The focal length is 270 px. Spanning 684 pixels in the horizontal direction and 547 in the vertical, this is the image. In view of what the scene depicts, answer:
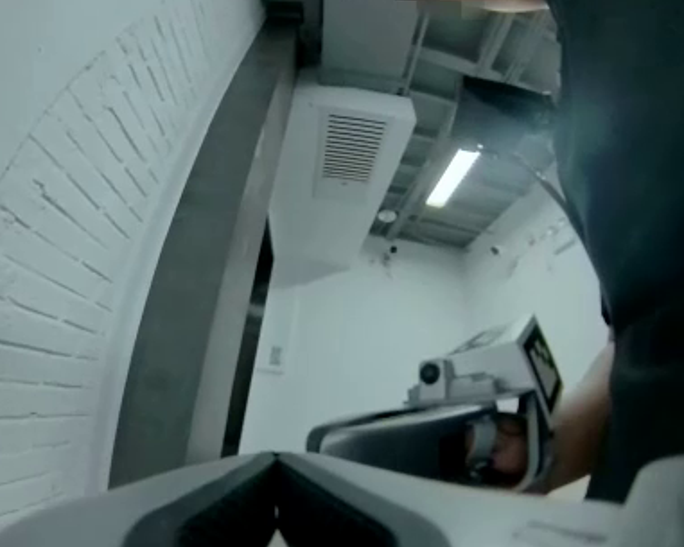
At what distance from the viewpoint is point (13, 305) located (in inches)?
8.74

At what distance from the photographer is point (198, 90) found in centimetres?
80.7

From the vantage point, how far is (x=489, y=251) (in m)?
3.479

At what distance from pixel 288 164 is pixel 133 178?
1.571 m

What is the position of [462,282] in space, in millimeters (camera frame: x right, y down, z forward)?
(1666, 91, 3840)

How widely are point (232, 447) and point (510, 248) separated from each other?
3.834 m

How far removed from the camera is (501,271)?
3186mm

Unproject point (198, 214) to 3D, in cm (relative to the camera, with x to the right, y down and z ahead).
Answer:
(-41.2, -19.1, 73.2)

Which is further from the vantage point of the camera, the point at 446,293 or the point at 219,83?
the point at 446,293

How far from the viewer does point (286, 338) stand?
10.347 ft

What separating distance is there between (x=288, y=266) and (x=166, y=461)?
313.5 centimetres

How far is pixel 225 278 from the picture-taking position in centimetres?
69.0

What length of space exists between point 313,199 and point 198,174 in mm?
1592

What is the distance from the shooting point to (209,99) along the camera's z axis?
90.4cm

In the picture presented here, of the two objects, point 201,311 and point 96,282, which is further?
point 201,311

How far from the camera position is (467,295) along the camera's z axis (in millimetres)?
3799

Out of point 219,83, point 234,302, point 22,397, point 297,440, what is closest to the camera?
point 22,397

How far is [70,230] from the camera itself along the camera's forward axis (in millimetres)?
348

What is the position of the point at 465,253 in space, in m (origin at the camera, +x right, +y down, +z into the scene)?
(1.779, -0.310, 4.005)

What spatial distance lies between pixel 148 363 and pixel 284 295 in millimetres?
2864

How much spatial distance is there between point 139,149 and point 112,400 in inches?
25.42

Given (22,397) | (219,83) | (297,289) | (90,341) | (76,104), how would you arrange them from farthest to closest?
(297,289) > (219,83) > (90,341) > (76,104) > (22,397)

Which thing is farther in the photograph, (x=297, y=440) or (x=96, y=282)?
(x=297, y=440)
